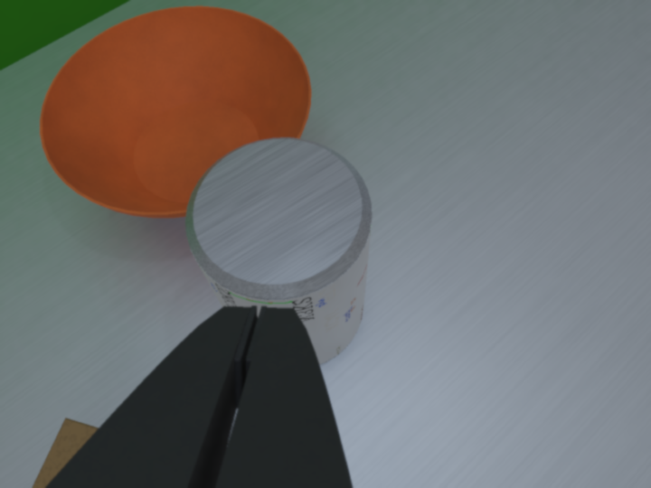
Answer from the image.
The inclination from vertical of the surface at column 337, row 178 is 90°.
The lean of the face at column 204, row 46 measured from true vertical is 37°.
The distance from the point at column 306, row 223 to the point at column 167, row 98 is 8.4 inches.
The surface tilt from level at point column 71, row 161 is 57°.
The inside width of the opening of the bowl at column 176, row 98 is 6.1 inches.
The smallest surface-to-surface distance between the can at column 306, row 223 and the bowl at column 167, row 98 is 0.5 inches.
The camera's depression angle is 63°.
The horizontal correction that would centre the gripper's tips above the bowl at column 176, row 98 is 7.3 inches.
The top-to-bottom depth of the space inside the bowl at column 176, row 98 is 1.9 inches.
